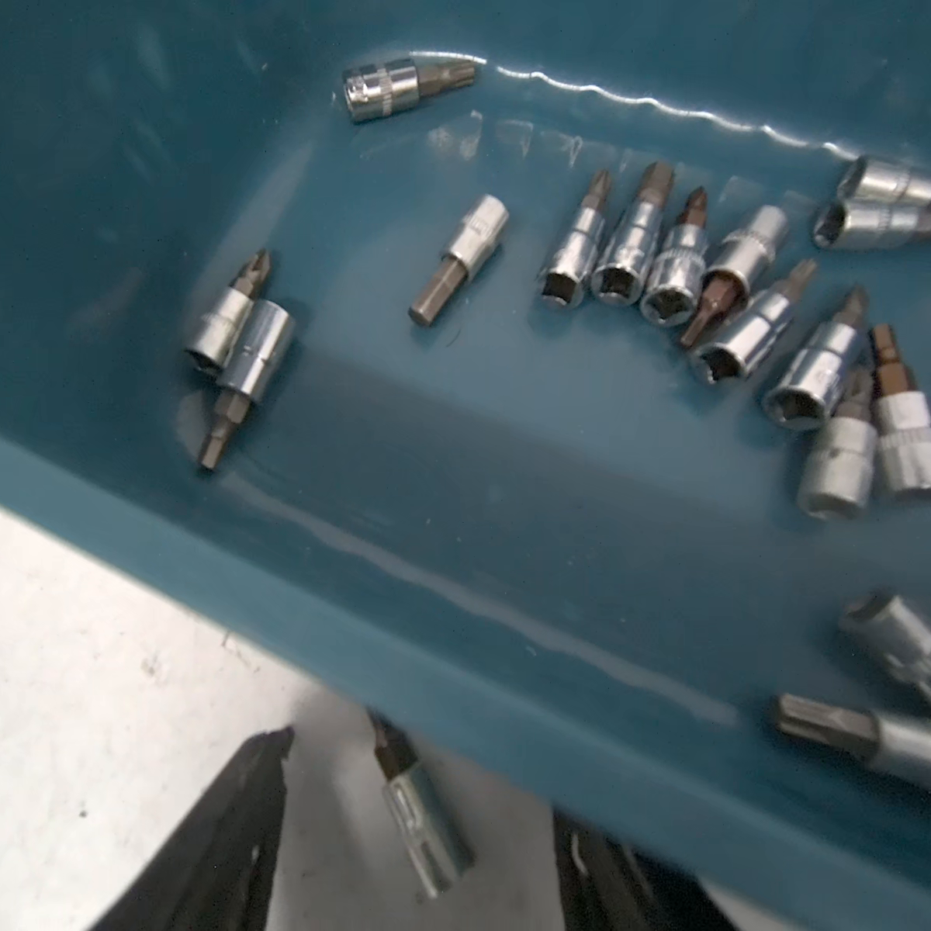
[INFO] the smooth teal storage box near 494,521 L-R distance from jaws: right by 1.5 cm
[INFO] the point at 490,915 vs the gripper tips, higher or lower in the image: lower
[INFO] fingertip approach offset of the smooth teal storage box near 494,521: 3.2 cm
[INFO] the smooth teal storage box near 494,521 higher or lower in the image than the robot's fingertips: higher
